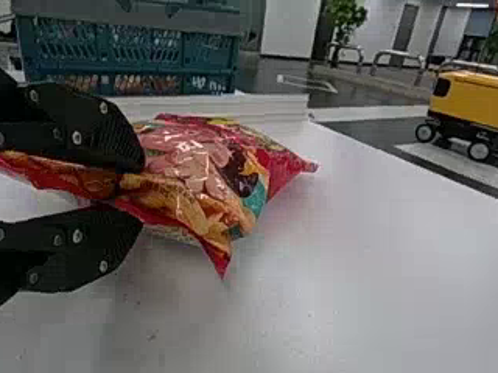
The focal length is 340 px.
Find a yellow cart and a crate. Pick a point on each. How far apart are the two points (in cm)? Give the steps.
Yellow cart: at (480, 104), depth ≈ 301.8 cm
Crate: at (115, 59), depth ≈ 45.0 cm
Offset across the image ≈ 231.0 cm
Depth offset = 301.8 - 45.0 = 256.8 cm
Total distance = √(offset across the image² + depth offset²) = √(231.0² + 256.8²) = 345.4 cm
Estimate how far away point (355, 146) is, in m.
0.49
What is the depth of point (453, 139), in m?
3.73
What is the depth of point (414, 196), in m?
0.35
